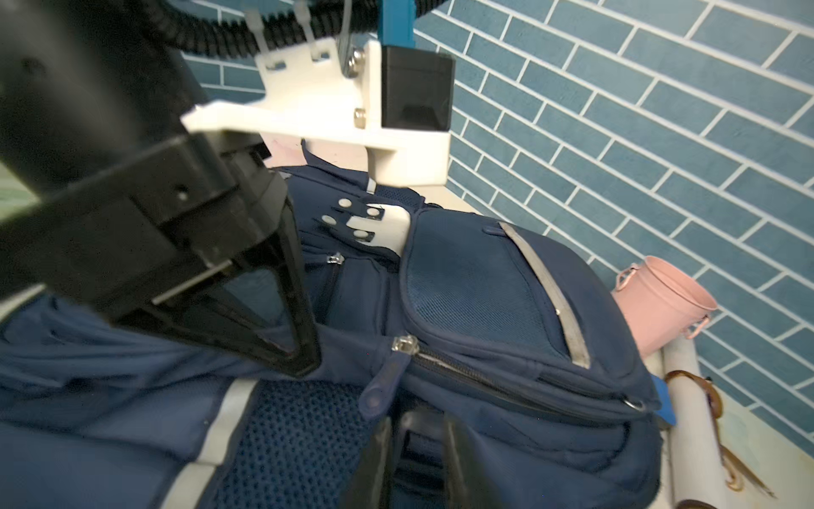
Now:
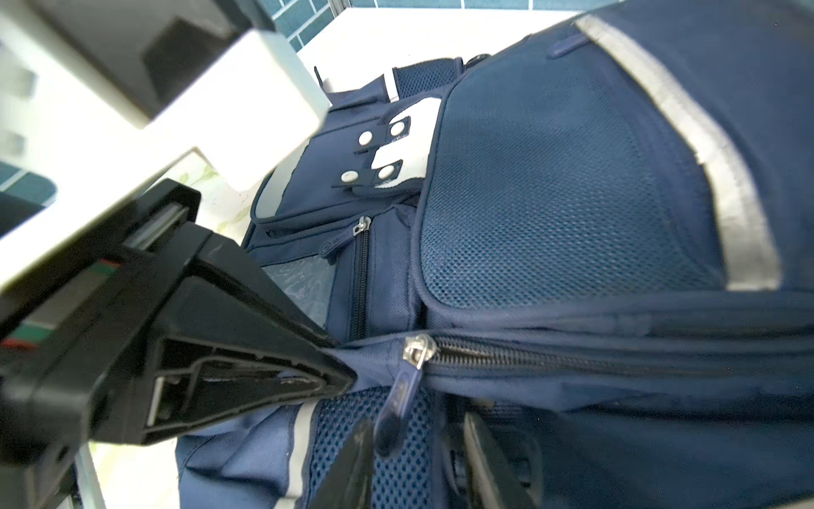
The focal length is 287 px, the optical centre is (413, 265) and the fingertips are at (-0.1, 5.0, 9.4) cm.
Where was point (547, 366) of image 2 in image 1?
[483, 384]
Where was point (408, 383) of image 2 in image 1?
[400, 365]
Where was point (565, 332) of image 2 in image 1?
[496, 366]
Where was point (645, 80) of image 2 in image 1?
[535, 267]
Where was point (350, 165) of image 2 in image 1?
[329, 213]
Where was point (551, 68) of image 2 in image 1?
[485, 236]
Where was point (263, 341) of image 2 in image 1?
[300, 285]
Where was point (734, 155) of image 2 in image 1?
[572, 314]
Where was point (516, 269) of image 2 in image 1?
[470, 323]
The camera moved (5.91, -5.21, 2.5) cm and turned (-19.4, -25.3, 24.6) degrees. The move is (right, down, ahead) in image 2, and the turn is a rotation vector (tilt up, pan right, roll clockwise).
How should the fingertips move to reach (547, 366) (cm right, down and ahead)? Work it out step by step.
In image 1: (483, 384)
Lens distortion: small
Without the rotation = (483, 384) rotated by (19.4, 25.3, -24.6) degrees = (666, 221)
Shift in y = 221 - 366 = -145 px
Pixels from centre = 221 - 265 = -44 px
Depth = (focal length · move down - pixels from centre · move ahead) / shift = (287 · (-5.21) - (-44) · 2.5) / (-145) = (-1495.27 - (-110)) / (-145) = -1385.27 / (-145) = 9.6 cm
Right of the camera ≈ 4.5 cm
Down from the camera ≈ 3.1 cm
From the fingertips = (right, down, depth) - fingertips = (4.5, 3.1, 9.6) - (-0.1, 5.0, 9.4) = (4.6, -1.9, 0.2) cm
Would the fingertips close on that exact spot? maybe
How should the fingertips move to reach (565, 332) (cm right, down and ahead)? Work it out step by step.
In image 1: (496, 366)
Lens distortion: small
Without the rotation = (496, 366) rotated by (19.4, 25.3, -24.6) degrees = (680, 195)
Shift in y = 195 - 332 = -137 px
Pixels from centre = 195 - 265 = -70 px
Depth = (focal length · move down - pixels from centre · move ahead) / shift = (287 · (-5.21) - (-70) · 2.5) / (-137) = (-1495.27 - (-175)) / (-137) = -1320.27 / (-137) = 9.6 cm
Right of the camera = (x - centre x) · depth / focal length = (565 - 413) · 9.6 / 287 = 5.1 cm
Down from the camera = (y - centre y) · depth / focal length = (332 - 265) · 9.6 / 287 = 2.2 cm
From the fingertips = (right, down, depth) - fingertips = (5.1, 2.2, 9.6) - (-0.1, 5.0, 9.4) = (5.2, -2.8, 0.2) cm
Would the fingertips close on that exact spot? no
